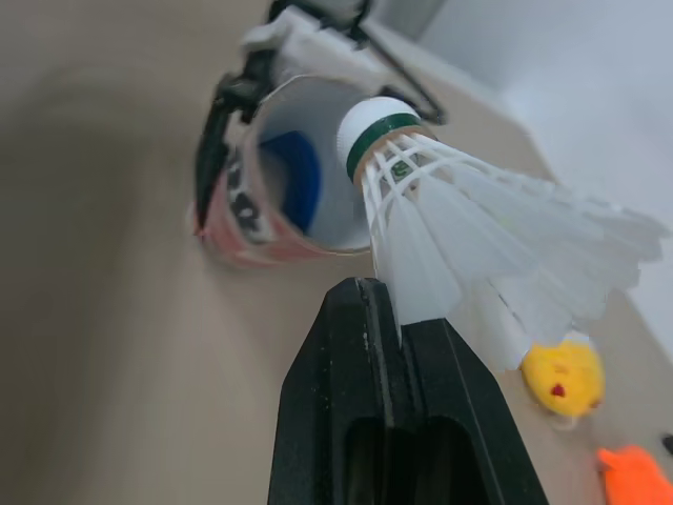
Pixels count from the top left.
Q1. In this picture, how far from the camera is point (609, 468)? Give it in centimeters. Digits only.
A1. 33.4

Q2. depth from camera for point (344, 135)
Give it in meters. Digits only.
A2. 0.113

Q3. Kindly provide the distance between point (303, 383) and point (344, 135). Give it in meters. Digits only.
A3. 0.073

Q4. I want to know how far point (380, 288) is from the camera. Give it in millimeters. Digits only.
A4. 79

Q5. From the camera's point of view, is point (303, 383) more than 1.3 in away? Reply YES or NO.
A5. YES

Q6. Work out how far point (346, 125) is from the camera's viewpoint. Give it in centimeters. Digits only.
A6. 11.3

